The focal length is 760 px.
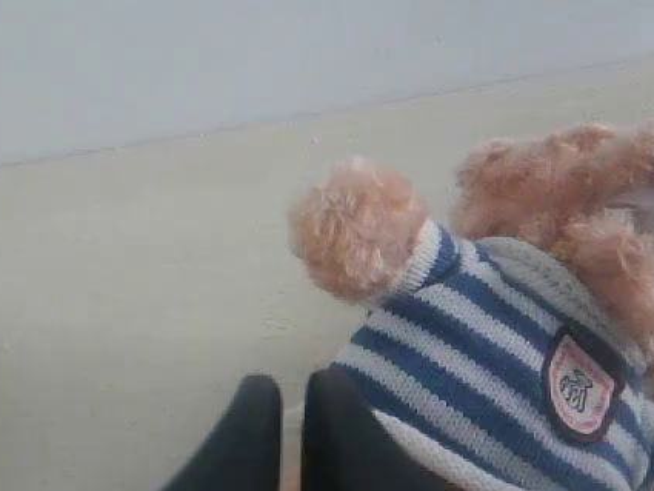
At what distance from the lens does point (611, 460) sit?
25.8cm

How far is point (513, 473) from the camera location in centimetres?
24.7

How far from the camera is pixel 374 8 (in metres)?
0.629

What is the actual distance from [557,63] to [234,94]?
0.284 meters

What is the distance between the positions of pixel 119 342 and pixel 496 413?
0.266 metres

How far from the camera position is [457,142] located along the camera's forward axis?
0.605 metres

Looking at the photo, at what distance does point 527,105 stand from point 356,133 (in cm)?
14.2

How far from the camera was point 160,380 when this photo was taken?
414 mm

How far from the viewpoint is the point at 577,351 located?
10.45 inches

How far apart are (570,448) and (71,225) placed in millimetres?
430

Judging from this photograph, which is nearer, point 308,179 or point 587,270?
point 587,270

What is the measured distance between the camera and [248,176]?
60.3cm

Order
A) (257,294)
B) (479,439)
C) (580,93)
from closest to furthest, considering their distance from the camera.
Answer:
(479,439), (257,294), (580,93)

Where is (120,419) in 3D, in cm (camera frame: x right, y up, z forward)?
(-10.8, -9.1, 39.2)

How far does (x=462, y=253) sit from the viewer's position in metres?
0.278

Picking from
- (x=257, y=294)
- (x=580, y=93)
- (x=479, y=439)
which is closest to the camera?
(x=479, y=439)

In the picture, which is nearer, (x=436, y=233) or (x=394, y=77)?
(x=436, y=233)

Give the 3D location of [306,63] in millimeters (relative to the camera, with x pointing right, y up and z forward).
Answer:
(-17, 155, 650)

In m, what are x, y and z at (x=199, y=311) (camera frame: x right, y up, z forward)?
(-0.079, -0.041, 0.464)

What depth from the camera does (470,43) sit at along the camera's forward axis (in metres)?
0.658

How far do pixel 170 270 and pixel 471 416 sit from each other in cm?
30.0

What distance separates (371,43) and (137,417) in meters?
0.389

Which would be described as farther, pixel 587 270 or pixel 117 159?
pixel 117 159
